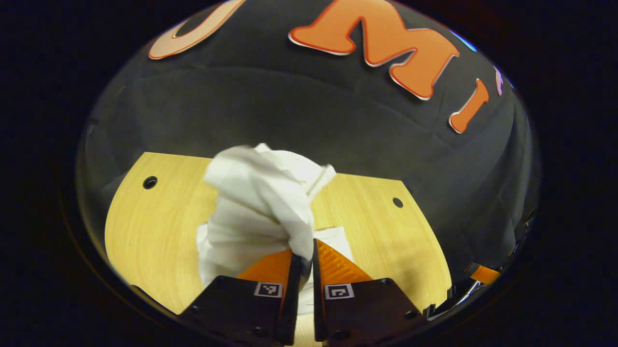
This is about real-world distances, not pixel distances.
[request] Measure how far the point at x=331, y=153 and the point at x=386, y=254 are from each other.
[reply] 15.2 inches
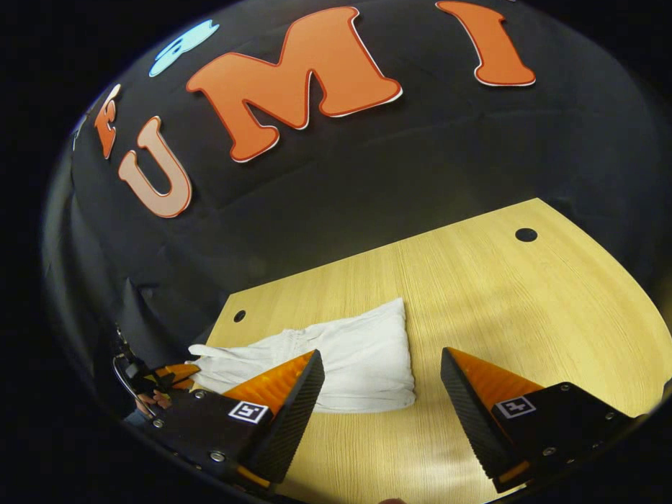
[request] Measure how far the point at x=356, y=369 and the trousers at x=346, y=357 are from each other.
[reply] 1.3 inches
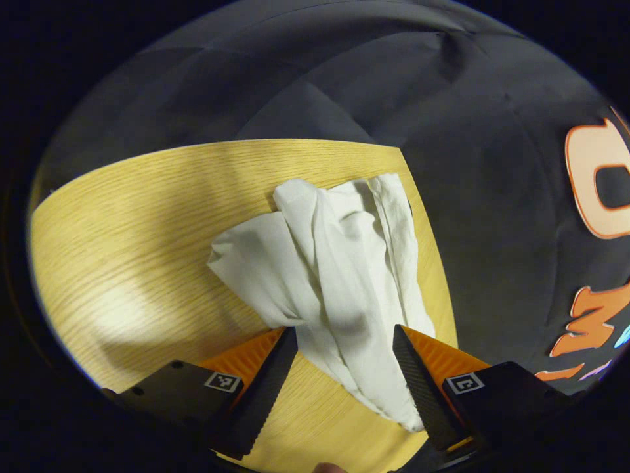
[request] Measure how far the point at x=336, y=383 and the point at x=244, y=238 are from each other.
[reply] 7.2 inches
